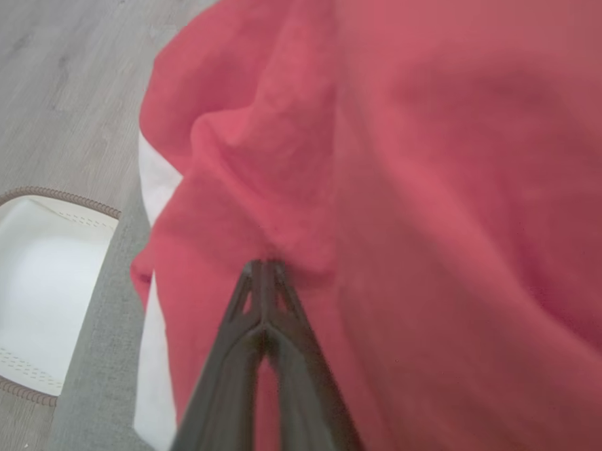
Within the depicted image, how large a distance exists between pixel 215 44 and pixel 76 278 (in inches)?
19.15

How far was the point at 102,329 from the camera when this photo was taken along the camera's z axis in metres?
0.168

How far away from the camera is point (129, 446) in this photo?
138 mm

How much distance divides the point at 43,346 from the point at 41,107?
0.578m

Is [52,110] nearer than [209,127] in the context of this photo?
No

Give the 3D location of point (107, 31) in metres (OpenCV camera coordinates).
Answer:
(-0.499, -0.505, 0.812)

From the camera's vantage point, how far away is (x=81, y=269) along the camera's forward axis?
462mm

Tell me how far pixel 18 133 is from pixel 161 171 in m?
0.803

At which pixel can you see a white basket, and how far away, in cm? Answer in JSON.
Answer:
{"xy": [25, 287], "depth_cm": 43.7}

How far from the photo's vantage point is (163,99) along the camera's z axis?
0.390ft

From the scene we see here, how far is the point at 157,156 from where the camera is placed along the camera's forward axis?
0.127 m

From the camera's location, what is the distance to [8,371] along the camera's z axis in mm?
348

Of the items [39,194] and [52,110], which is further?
[52,110]

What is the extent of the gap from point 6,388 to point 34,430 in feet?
0.579

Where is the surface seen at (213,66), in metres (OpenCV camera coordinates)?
(-0.029, -0.053, 0.109)

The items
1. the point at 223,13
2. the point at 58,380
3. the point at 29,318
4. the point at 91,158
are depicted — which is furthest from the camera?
the point at 91,158

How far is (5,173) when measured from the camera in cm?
61.6

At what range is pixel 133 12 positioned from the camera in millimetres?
846
